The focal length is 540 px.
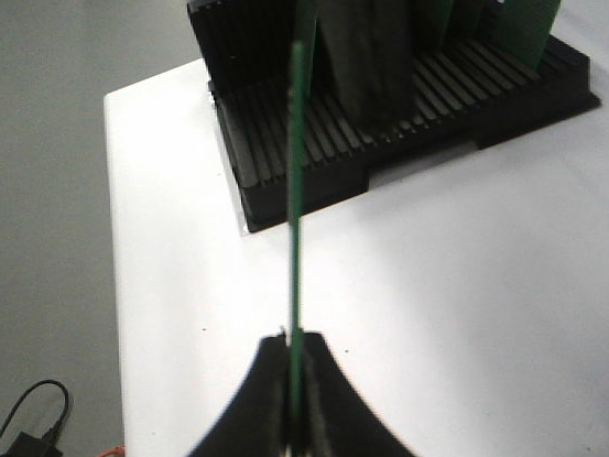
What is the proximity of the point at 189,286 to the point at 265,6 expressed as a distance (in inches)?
9.36

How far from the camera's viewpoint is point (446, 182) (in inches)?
15.24

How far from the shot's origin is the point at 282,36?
1.529 feet

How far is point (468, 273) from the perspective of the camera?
339 millimetres

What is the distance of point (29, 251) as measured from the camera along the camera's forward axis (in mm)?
1508

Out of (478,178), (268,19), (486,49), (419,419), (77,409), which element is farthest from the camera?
(77,409)

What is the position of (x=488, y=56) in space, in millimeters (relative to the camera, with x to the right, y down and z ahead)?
(137, -128, 413)

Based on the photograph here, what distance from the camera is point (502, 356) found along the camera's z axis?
0.302m

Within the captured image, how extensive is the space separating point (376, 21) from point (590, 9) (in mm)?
471

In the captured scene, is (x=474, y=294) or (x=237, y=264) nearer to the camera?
(x=474, y=294)

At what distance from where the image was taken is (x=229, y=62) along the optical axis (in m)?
0.471

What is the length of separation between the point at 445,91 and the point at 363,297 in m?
0.165

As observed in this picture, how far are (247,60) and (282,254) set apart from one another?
19.4cm

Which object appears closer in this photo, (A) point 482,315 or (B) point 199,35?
(A) point 482,315

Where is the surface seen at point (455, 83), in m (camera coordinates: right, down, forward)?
(0.110, -0.106, 0.402)

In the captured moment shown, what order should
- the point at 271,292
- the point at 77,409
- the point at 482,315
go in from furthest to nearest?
the point at 77,409, the point at 271,292, the point at 482,315

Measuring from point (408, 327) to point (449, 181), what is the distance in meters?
0.119

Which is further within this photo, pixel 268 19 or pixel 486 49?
pixel 268 19

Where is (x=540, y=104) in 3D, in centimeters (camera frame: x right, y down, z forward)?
(16.6, -8.8, 39.2)

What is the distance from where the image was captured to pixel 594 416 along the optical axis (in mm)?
274

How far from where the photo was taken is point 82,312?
1.359 meters

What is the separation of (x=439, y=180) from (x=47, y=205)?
1468 mm

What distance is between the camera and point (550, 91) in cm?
38.7
